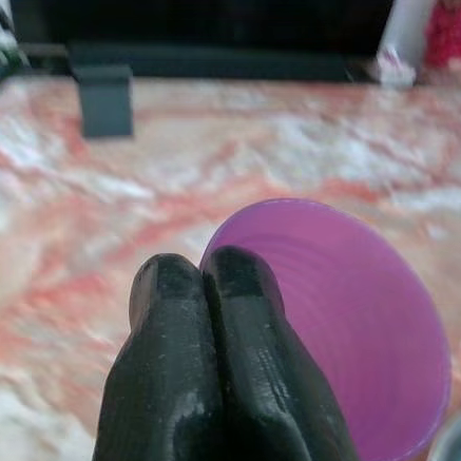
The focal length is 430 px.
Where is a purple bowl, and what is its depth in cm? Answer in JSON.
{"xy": [360, 310], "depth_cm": 13.8}
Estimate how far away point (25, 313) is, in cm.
30.8
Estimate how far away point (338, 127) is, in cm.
59.0
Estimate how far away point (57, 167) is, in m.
0.48
